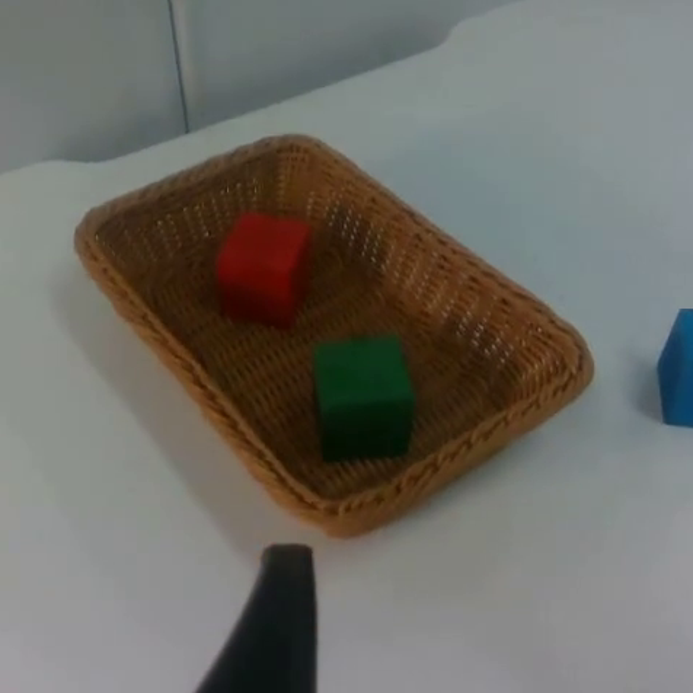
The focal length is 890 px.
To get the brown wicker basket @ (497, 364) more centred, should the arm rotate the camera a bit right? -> yes
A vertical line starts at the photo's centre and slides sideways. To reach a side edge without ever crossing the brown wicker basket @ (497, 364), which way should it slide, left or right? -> left
